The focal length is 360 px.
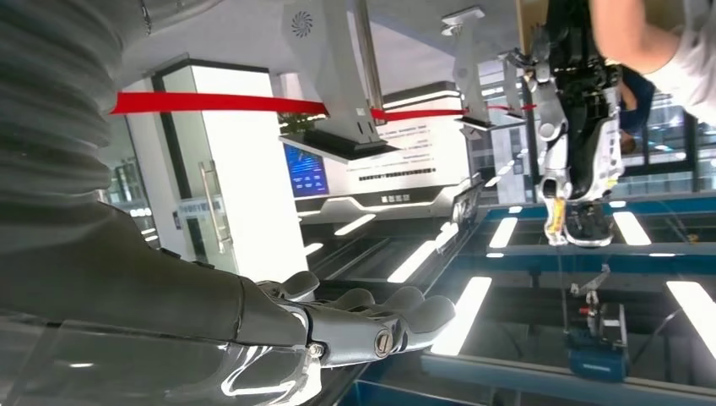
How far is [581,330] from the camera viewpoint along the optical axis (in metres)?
2.134

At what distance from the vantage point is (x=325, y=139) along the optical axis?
1442 millimetres

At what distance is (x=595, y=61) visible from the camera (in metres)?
1.818
